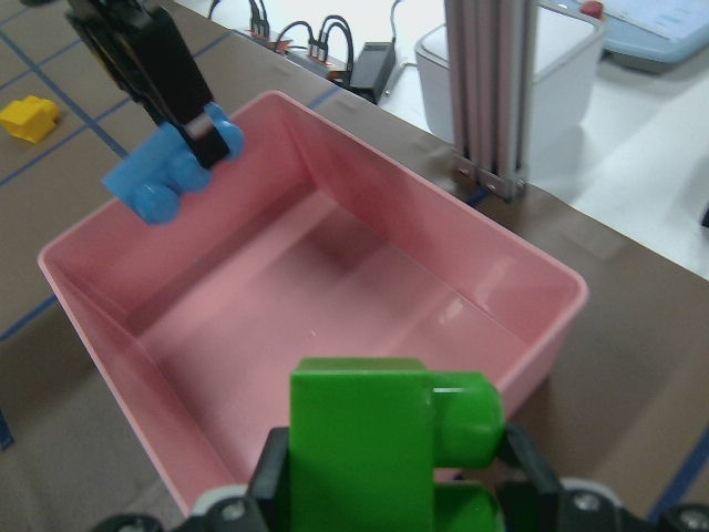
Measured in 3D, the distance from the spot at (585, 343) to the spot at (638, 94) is 46.4 centimeters.
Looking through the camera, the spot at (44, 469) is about 40.7 centimeters away.
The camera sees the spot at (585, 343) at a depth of 37.7 centimeters.
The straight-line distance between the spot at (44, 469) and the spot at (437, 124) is 51.9 centimeters.
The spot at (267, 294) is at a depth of 45.8 centimeters.
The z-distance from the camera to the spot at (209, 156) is 34.6 centimeters.
